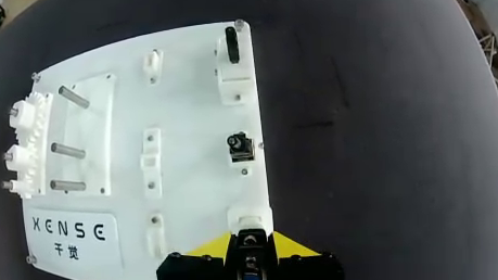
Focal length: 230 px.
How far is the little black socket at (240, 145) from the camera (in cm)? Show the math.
Actual size ~ 2.1 cm
Endpoints: (237, 133), (244, 161)
Apparent size = sqrt((244 - 237)**2 + (161 - 133)**2) = 29 px
Depth = focal length * actual size / apparent size = 230 * 2.1 / 29 = 16.7 cm
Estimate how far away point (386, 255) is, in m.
0.19
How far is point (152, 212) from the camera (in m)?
0.17
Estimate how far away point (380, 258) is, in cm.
18.7
